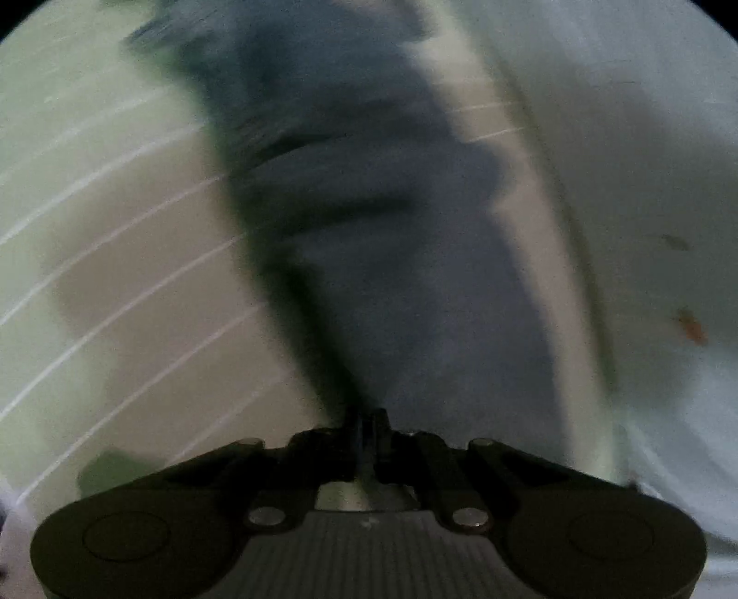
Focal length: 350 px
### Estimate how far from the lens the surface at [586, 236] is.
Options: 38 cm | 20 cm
38 cm

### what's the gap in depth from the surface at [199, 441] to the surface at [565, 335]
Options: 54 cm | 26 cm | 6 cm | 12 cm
26 cm

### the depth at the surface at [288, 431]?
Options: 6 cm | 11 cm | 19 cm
19 cm

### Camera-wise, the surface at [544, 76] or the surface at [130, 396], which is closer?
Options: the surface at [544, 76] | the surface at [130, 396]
the surface at [130, 396]

